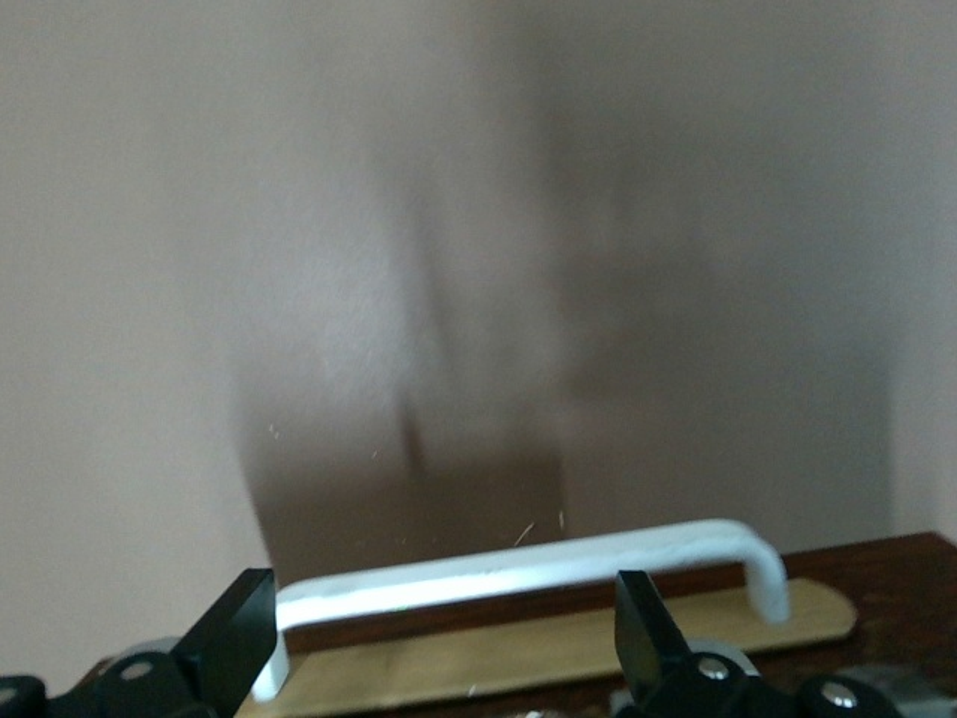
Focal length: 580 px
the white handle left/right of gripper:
right
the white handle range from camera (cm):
18.5
